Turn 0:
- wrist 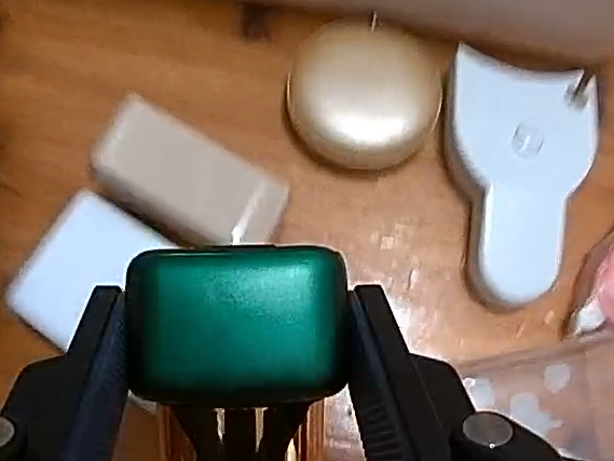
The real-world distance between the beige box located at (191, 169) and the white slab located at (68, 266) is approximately 4.7 centimeters.
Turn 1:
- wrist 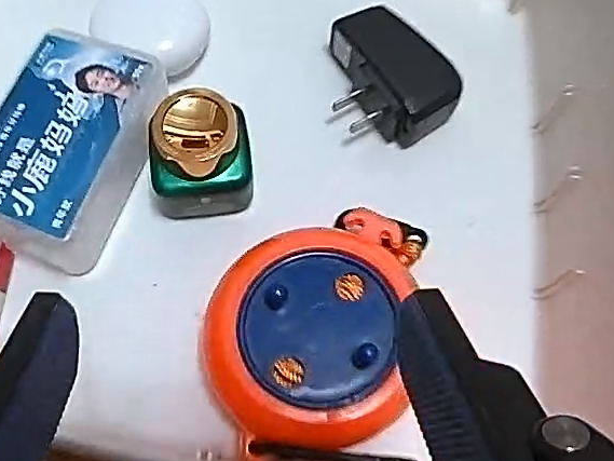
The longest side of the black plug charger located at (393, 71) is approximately 6.1 centimeters.
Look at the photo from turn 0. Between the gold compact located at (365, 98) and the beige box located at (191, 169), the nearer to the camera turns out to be the beige box.
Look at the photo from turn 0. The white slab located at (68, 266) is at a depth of 19.0 centimeters.
